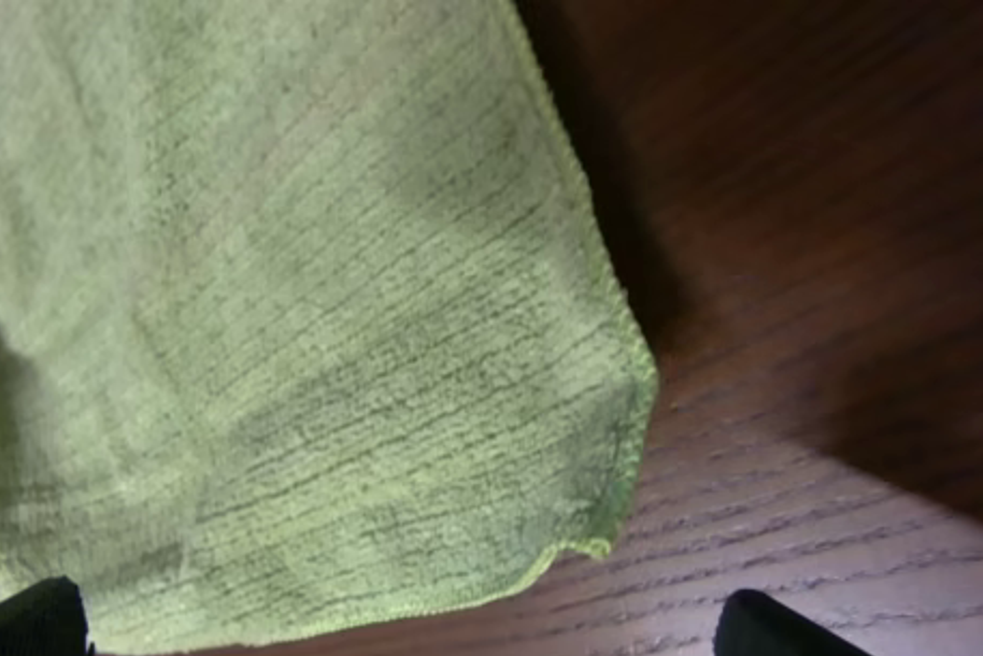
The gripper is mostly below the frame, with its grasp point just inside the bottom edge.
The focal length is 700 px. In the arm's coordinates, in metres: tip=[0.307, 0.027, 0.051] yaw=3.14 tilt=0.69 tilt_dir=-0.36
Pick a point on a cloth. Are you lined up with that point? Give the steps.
Cloth: at (295, 388)
Going straight down, the gripper lands at: (559, 524)
Offset right in the picture ≈ -0.077 m
Offset up in the picture ≈ 0.015 m
Picture right, in the arm's axes = (cos(yaw), sin(yaw)) = (cos(3.14), sin(3.14)) = (-1.000, 0.002)
Picture up, in the arm's axes = (-sin(yaw), cos(yaw)) = (-0.002, -1.000)
Move = offset right × picture right + offset up × picture up = -0.077 × (-1.000, 0.002) + 0.015 × (-0.002, -1.000) = (0.077, -0.015) m
New position = tip + move = (0.307, 0.027) + (0.077, -0.015) = (0.384, 0.012) m
Distance to move = √(0.077² + (-0.015)²) = 0.078 m
Lined up (within 0.02 m)? 0.078 ≥ 0.02, so no
